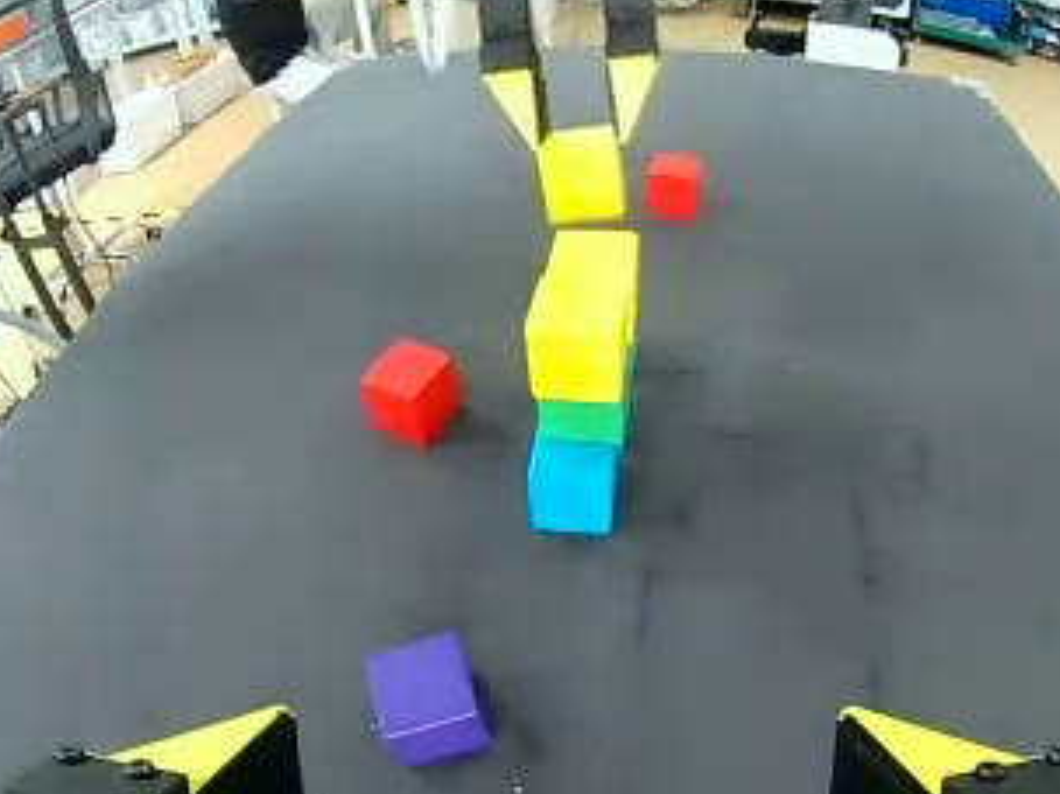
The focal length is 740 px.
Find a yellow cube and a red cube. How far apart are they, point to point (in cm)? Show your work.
Yellow cube: pixel (582, 162), depth ≈ 27.2 cm
Red cube: pixel (411, 390), depth ≈ 29.8 cm
Difference in the image plane ≈ 11.2 cm
Depth difference = 29.8 − 27.2 = 2.6 cm
Distance = √(difference in the image plane² + depth difference²) = √(11.2² + 2.6²) = 11.5 cm
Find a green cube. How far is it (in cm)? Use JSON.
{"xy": [596, 424], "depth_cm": 26.0}
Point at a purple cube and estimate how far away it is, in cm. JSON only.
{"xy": [418, 680], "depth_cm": 21.2}
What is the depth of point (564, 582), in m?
0.27
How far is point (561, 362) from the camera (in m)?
0.23
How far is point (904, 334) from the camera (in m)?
0.35
